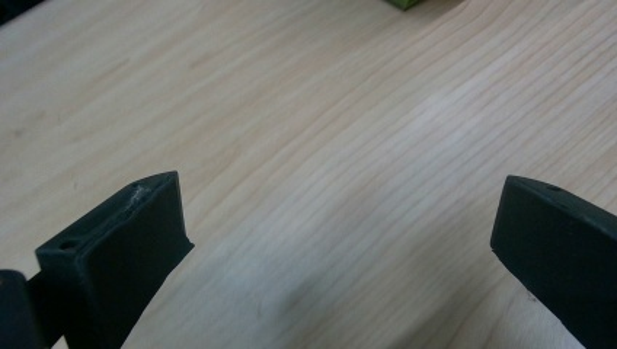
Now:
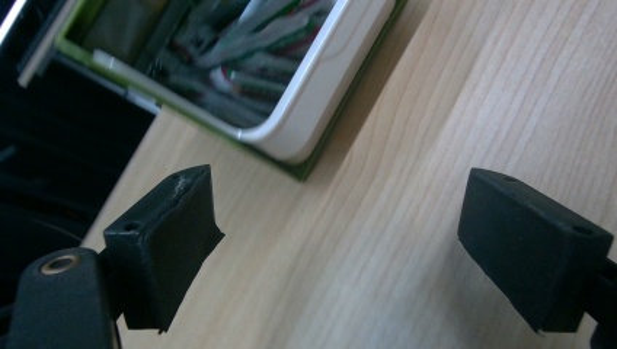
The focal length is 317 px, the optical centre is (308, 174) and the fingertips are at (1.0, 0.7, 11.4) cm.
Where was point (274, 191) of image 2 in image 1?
[356, 15]
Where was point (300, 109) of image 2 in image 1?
out of view
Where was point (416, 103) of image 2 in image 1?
out of view
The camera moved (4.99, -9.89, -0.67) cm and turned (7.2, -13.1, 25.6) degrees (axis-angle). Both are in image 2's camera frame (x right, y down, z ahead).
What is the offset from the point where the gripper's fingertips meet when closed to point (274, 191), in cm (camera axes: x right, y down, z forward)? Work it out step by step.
Match in image 1: (356, 15)
Lens distortion: small
With the camera's turn undone = (356, 15) rotated by (-7.2, 13.1, -25.6) degrees = (361, 36)
Shift in y = 36 - 191 = -155 px
Pixels from centre = 36 - 174 = -138 px
Depth = (focal length * move down - pixels from centre * move ahead) / shift = (317 * (-9.89) - (-138) * (-0.67)) / (-155) = (-3135.13 - 92.46) / (-155) = -3227.59 / (-155) = 20.8 cm
Right of the camera = (x - centre x) * depth / focal length = (274 - 308) * 20.8 / 317 = -2.2 cm
Down from the camera = (y - centre y) * depth / focal length = (191 - 174) * 20.8 / 317 = 1.1 cm
Offset = (right, down, depth) - fingertips = (-2.2, 1.1, 20.8) - (1.0, 0.7, 11.4) = (-3.2, 0.4, 9.4) cm
Between the fingers? no
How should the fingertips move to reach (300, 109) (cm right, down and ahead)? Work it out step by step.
Match in image 1: out of view, so can't triangulate
Estimated depth ~ 12.8 cm
Right of the camera = (x - centre x) * depth / focal length = (300 - 308) * 12.8 / 317 = -0.3 cm
Down from the camera = (y - centre y) * depth / focal length = (109 - 174) * 12.8 / 317 = -2.6 cm
Offset = (right, down, depth) - fingertips = (-0.3, -2.6, 12.8) - (1.0, 0.7, 11.4) = (-1.3, -3.3, 1.4) cm
Between the fingers? no
